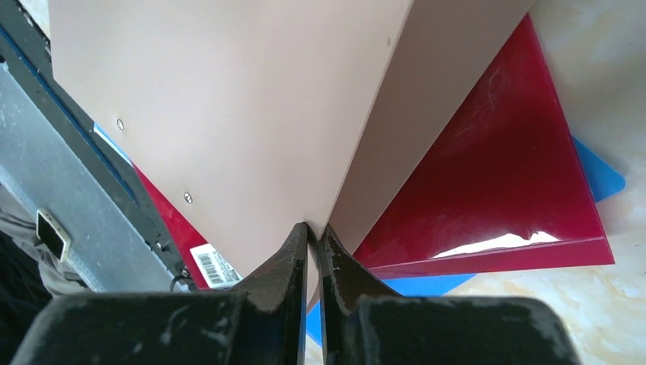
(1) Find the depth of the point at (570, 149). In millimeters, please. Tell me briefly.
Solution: The depth is 132mm.
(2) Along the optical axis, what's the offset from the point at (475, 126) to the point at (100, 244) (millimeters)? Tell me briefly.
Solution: 384mm farther.
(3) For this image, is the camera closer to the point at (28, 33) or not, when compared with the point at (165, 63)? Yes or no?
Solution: No
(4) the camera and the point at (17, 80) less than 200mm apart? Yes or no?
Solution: No
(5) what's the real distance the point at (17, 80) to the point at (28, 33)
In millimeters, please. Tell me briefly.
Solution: Somewhere around 94mm.
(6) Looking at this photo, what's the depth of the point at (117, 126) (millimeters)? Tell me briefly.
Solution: It's roughly 247mm from the lens.
